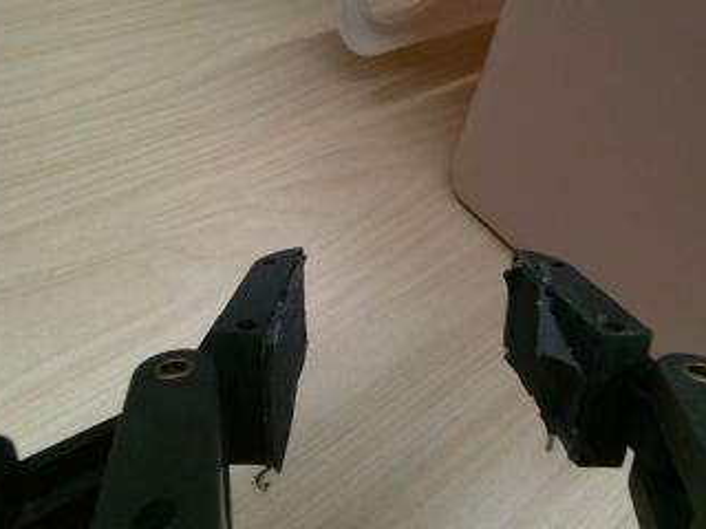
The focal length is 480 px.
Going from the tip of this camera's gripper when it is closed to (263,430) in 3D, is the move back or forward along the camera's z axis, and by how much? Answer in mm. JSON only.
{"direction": "back", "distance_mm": 37}

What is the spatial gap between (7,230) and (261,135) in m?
0.111

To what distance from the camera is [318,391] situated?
0.163 metres

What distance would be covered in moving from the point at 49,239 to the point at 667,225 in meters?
0.215

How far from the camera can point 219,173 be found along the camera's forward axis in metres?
0.214

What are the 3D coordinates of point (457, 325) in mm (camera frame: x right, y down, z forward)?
(41, 23, 184)

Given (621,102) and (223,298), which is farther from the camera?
(223,298)

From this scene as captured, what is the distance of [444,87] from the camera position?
276 millimetres

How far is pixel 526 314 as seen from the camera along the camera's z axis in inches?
3.59

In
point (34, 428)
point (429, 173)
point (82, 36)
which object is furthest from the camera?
point (82, 36)

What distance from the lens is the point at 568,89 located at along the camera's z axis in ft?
0.497

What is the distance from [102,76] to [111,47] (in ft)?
0.084

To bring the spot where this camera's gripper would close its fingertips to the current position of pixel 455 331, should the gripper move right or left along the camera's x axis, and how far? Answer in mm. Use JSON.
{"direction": "right", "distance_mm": 27}

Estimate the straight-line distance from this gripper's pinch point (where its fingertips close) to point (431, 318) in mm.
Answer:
75

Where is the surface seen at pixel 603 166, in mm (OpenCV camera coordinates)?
(81, -32, 152)

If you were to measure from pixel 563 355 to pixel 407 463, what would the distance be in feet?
0.302

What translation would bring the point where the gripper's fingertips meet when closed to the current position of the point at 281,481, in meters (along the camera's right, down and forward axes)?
(-0.035, 0.058, 0.032)

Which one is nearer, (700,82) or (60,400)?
(700,82)

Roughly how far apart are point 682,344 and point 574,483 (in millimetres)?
58

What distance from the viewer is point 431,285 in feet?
0.634

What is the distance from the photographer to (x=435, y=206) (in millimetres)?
220

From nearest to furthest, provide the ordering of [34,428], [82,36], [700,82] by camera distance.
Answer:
[700,82] → [34,428] → [82,36]

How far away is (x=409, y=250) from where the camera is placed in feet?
0.664

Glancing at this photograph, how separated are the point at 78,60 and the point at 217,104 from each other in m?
0.077

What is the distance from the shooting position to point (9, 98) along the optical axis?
0.739 ft

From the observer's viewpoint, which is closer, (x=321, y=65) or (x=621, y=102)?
(x=621, y=102)

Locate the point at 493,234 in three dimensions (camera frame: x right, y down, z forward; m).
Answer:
(0.063, -0.013, 0.214)
